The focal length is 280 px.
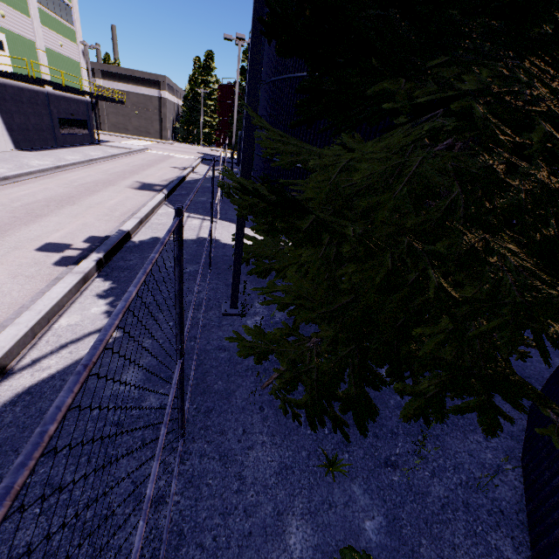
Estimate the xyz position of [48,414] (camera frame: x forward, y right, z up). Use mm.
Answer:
(717, -593, -346)

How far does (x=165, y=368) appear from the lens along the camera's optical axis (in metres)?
4.85

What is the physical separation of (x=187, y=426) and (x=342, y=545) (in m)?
2.34

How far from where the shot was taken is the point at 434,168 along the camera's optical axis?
3924 millimetres

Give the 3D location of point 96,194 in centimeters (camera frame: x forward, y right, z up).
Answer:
(1457, -954, 444)

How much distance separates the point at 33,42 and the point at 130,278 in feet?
98.4

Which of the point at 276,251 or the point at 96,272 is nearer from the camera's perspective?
the point at 276,251

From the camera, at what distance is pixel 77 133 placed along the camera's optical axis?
31094 mm

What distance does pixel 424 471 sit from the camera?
12.8 ft

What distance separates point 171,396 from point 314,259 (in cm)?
261

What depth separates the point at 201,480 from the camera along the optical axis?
3.39 meters

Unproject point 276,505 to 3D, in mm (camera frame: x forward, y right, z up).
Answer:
(3277, -36, -2647)

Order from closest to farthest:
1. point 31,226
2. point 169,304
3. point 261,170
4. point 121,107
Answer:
point 169,304
point 31,226
point 261,170
point 121,107

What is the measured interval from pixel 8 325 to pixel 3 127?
2496 cm

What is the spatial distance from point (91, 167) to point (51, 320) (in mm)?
20332

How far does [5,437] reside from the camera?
368cm

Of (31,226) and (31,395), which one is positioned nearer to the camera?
(31,395)

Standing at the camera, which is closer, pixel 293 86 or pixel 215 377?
pixel 215 377

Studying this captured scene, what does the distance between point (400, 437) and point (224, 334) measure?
11.9 feet

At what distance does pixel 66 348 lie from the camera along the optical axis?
17.5 ft

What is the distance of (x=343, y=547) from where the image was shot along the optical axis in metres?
2.86

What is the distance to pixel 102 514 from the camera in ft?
9.77

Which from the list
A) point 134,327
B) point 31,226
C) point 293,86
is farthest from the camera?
point 293,86
